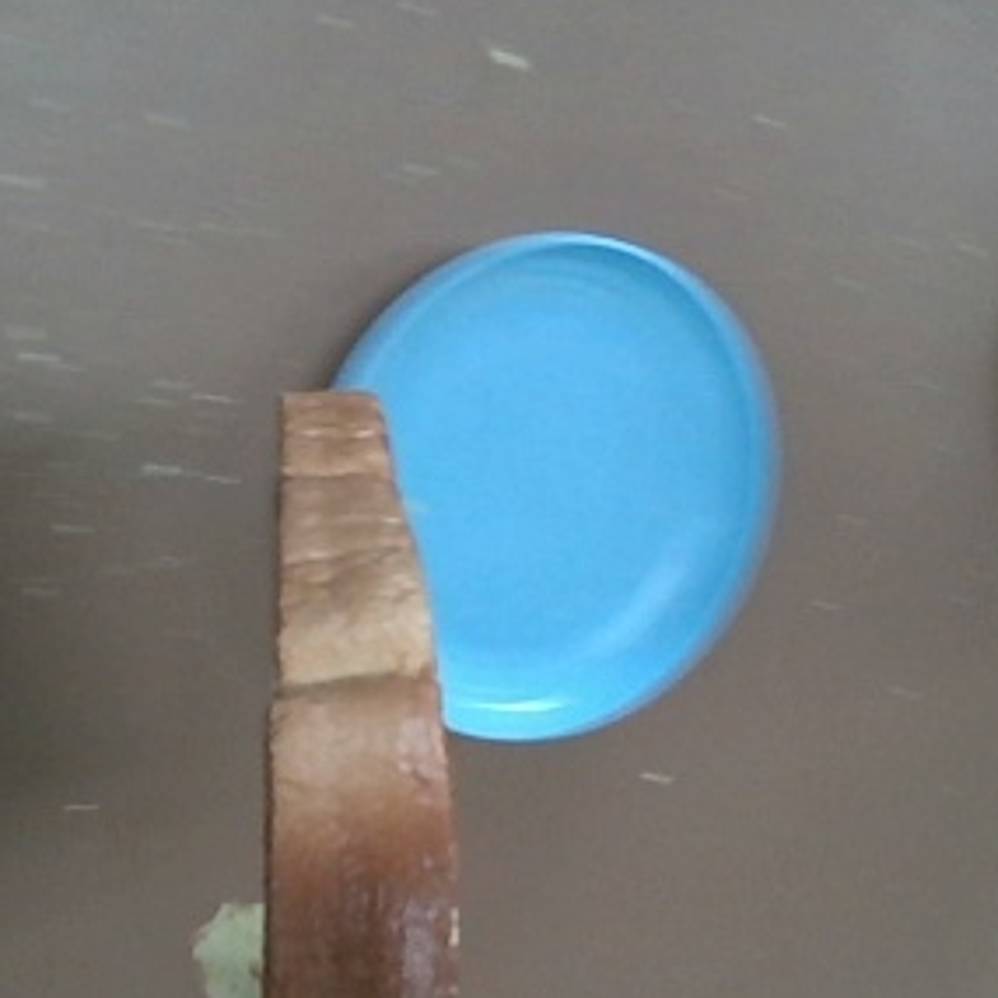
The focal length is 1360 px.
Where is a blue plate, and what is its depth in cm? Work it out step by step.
Position in the image: (569, 390)
Edge pixels: (507, 244), (652, 694)
Apparent size = sqrt((652 - 507)**2 + (694 - 244)**2) = 473 px
True size ~ 19.4 cm
Distance = focal length * true size / apparent size = 1360 * 19.4 / 473 = 55.8 cm
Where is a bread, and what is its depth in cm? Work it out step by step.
Position in the image: (358, 845)
Edge pixels: (272, 752), (447, 756)
Apparent size = sqrt((447 - 272)**2 + (756 - 752)**2) = 175 px
True size ~ 1.8 cm
Distance = focal length * true size / apparent size = 1360 * 1.8 / 175 = 14.0 cm
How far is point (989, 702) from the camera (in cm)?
69.9
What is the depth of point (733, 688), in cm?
62.2
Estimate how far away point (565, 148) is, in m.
0.514
